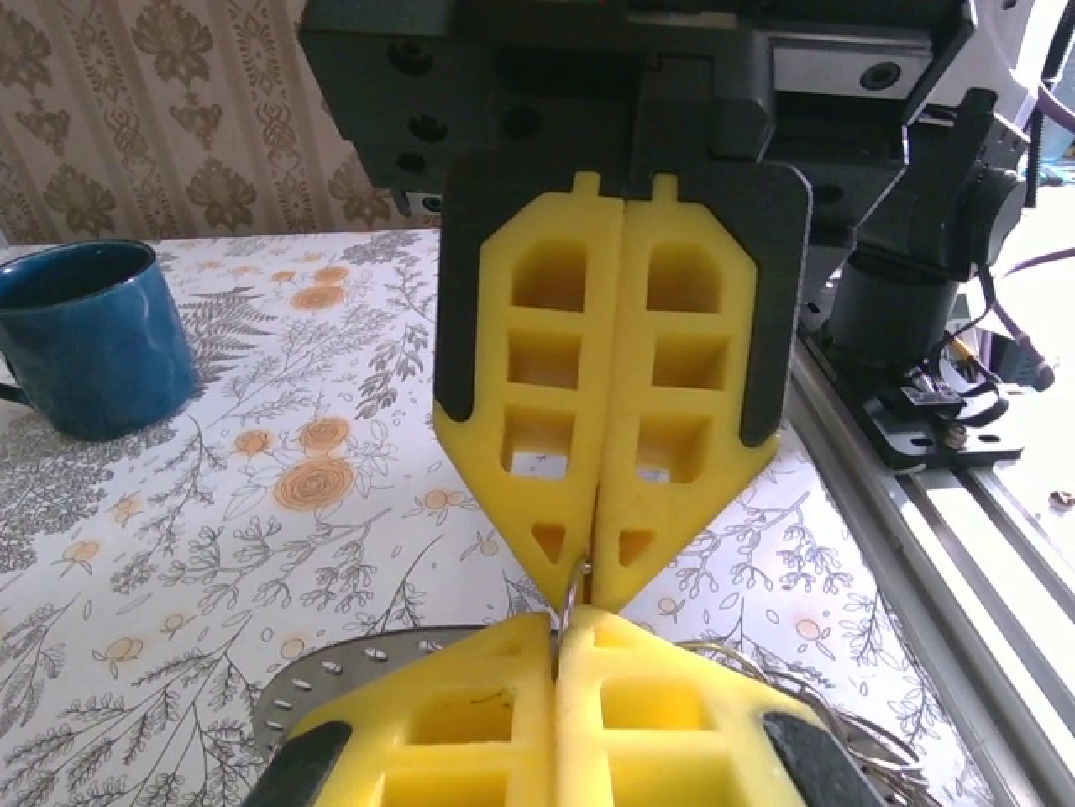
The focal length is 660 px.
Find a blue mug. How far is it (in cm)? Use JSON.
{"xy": [84, 337], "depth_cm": 32.5}
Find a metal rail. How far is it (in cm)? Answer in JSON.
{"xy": [941, 506], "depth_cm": 30.8}
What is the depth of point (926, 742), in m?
0.218
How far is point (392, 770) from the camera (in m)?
0.059
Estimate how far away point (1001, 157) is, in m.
0.307
